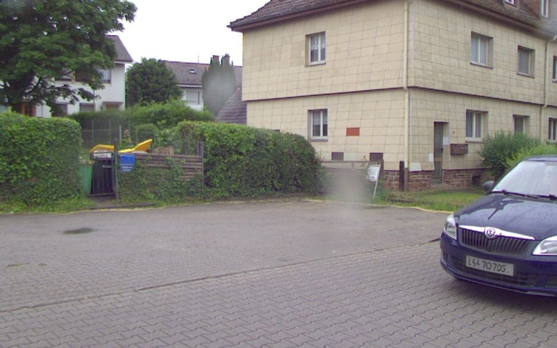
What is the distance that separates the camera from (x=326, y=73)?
19772 millimetres

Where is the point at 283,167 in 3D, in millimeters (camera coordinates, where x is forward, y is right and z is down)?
(17285, 165, -188)

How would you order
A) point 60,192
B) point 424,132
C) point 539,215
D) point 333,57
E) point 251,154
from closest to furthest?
point 539,215 → point 60,192 → point 251,154 → point 424,132 → point 333,57

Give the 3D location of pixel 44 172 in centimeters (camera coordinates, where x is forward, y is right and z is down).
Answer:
(1237, -514, -5)

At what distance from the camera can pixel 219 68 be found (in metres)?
37.2

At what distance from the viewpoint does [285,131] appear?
18.4 meters

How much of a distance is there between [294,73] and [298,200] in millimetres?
6232

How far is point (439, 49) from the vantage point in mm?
18103

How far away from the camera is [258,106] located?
22.7 metres

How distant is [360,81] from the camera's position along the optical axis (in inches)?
736

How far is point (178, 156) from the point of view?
14.7 metres

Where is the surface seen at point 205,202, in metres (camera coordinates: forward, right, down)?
(14.96, -1.93, 0.72)

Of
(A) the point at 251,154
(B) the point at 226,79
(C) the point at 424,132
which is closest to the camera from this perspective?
(A) the point at 251,154

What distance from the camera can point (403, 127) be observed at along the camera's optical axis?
17747 mm

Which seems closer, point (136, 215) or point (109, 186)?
point (136, 215)

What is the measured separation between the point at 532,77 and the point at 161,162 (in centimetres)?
1607

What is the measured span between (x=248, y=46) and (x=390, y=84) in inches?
284

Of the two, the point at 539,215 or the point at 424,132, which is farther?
the point at 424,132

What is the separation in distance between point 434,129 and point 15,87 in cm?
2206

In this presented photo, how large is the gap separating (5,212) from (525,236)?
10.0 meters

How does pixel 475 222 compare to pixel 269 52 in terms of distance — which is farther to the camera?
pixel 269 52

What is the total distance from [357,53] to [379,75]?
117 centimetres

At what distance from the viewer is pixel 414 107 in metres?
17.5
